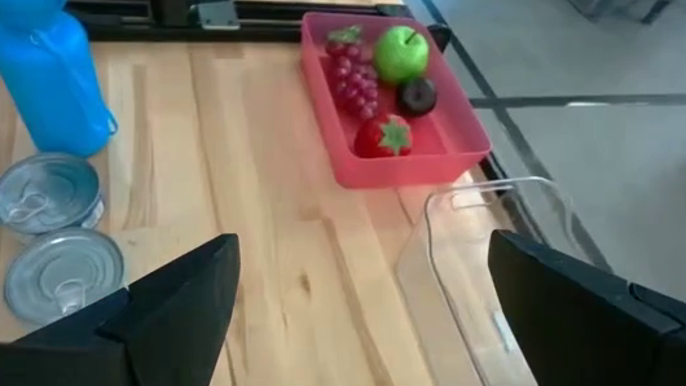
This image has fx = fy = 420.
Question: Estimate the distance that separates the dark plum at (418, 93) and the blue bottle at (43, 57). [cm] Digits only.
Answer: 41.7

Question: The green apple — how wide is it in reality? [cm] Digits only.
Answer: 7.6

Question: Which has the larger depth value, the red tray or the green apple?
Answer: green apple

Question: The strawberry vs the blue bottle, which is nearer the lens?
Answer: blue bottle

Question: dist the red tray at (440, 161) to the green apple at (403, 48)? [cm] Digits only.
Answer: 18.6

